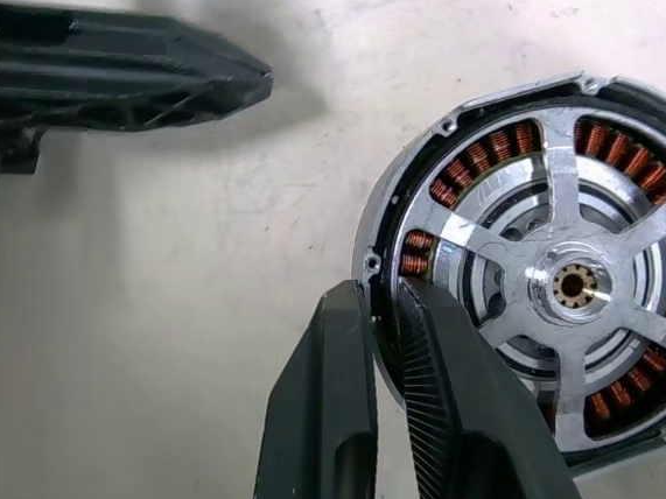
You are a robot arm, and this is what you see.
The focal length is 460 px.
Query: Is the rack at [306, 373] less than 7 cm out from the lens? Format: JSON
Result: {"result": null}
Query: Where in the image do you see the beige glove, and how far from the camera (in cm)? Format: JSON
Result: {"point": null, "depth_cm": null}
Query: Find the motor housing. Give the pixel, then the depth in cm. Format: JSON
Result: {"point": [505, 149], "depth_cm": 10.0}
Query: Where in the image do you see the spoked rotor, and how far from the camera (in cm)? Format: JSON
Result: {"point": [569, 287], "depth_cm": 9.3}
